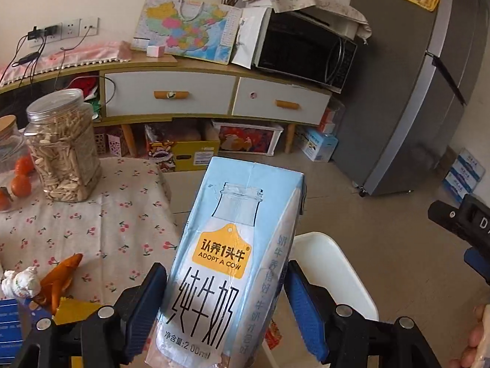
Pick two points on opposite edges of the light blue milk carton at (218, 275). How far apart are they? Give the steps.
Physical size ≈ 4.8 cm
Edges: (173, 262), (278, 292)
Apparent size = sqrt((278 - 173)^2 + (292 - 262)^2) = 109 px
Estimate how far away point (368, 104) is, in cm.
87.1
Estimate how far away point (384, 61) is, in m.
0.701
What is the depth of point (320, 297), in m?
0.080
